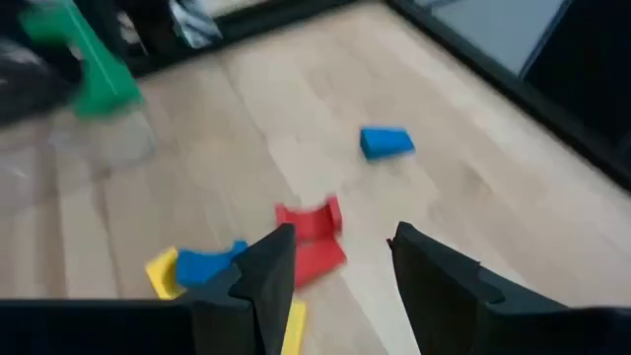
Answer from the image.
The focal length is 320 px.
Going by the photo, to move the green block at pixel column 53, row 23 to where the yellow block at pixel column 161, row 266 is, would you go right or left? Right
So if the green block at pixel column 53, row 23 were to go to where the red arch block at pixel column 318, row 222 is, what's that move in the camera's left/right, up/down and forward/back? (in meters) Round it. 0.17 m right; 0.14 m down; 0.11 m forward
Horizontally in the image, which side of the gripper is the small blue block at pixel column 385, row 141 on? Right
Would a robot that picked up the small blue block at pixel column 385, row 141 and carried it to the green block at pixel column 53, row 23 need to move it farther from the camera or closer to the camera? Closer
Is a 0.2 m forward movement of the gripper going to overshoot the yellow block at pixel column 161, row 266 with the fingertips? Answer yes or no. Yes
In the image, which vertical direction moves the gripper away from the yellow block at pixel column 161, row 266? Up
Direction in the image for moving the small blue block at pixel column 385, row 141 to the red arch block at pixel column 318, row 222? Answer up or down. Down
